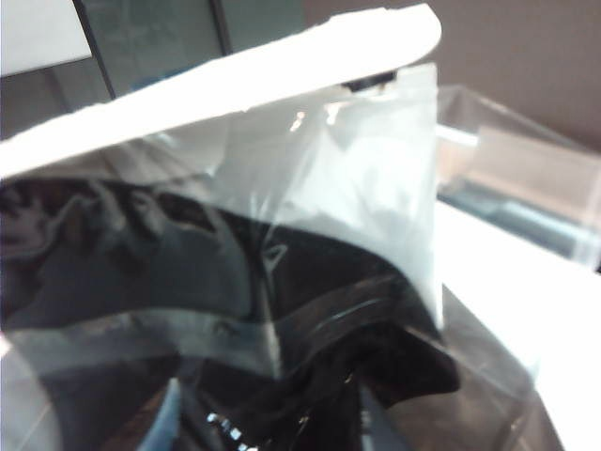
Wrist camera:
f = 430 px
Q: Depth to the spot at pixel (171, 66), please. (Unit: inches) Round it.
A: 101 in
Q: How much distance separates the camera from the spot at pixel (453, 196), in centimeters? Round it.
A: 50 cm
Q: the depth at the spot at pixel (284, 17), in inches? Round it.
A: 112 in
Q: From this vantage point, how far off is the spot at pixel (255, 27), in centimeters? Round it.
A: 278 cm
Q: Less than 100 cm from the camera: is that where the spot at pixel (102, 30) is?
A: no
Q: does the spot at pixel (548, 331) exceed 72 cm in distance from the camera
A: no
